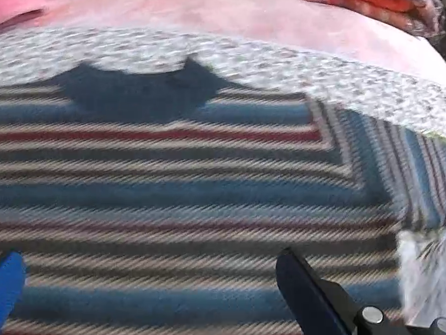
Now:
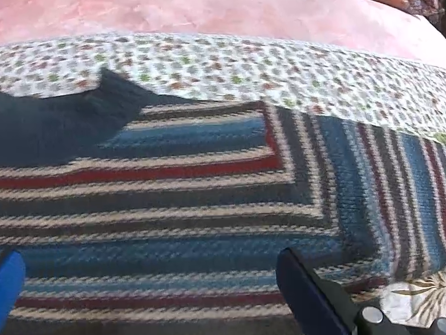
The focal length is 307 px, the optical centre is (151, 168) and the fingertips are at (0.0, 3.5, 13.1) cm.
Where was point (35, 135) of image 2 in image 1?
[133, 100]
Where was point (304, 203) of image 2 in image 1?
[338, 165]
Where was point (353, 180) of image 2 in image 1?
[370, 154]
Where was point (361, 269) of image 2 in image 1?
[381, 212]
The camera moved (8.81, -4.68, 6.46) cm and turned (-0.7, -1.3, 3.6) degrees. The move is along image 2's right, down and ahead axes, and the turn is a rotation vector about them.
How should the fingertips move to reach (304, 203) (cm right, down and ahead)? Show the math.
Match in image 1: (338, 165)
Lens distortion: too large to triangulate
Depth by eye ≈ 21.9 cm
Right of the camera ≈ 12.1 cm
Down from the camera ≈ 2.7 cm
Offset = (right, down, depth) - fingertips = (12.1, 2.7, 21.9) - (0.0, 3.5, 13.1) = (12.1, -0.8, 8.8) cm
Is that point where the fingertips would close? no
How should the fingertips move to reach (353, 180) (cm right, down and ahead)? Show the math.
Match in image 1: (370, 154)
Lens distortion: too large to triangulate
Depth by eye ≈ 22.7 cm
Right of the camera ≈ 17.7 cm
Down from the camera ≈ 1.1 cm
Offset = (right, down, depth) - fingertips = (17.7, 1.1, 22.7) - (0.0, 3.5, 13.1) = (17.7, -2.4, 9.6) cm
Is that point where the fingertips would close? no
